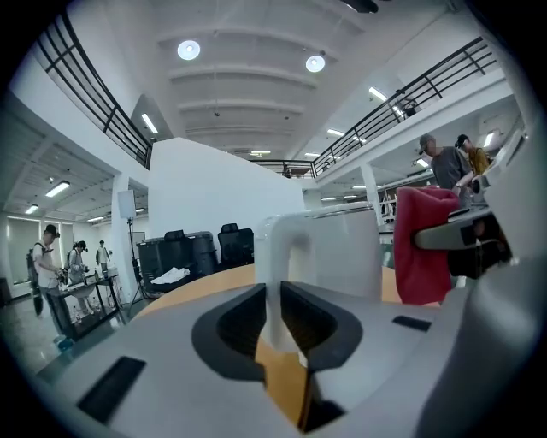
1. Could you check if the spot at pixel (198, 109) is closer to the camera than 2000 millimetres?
no
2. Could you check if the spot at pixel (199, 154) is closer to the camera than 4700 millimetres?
yes
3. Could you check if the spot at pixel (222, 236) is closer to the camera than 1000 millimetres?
no
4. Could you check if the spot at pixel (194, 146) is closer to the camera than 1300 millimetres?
no
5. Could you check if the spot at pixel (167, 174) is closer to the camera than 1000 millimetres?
no
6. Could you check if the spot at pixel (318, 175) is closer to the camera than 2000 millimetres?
no
